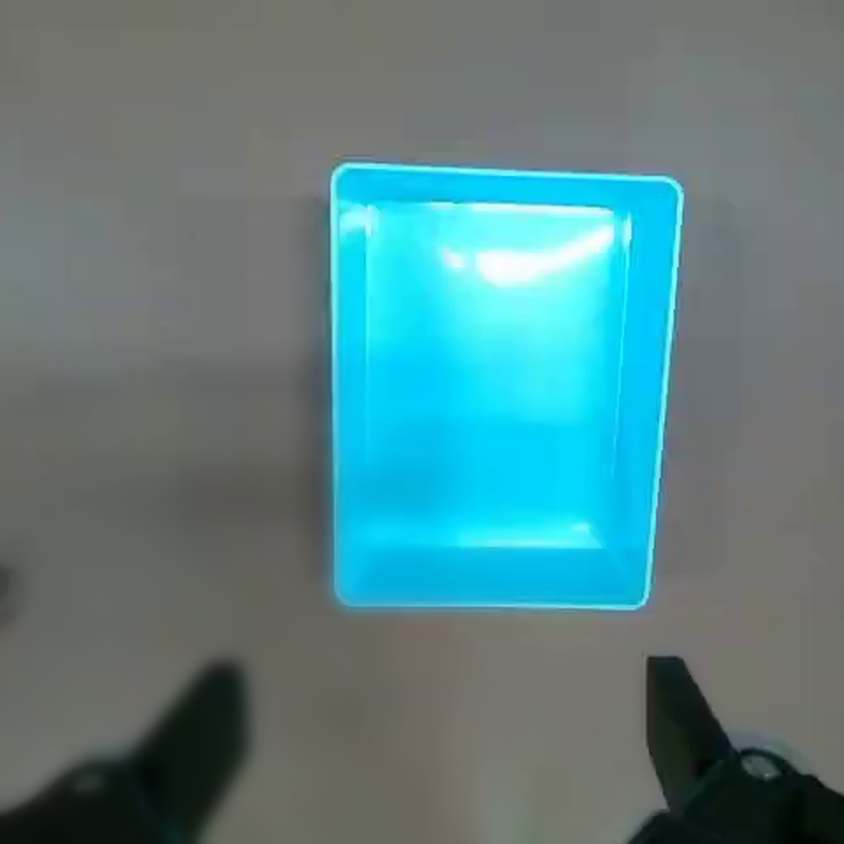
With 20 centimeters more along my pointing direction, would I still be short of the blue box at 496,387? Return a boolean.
True

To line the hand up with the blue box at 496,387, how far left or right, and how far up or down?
Right: 1.3 centimeters, then up: 3.7 centimeters

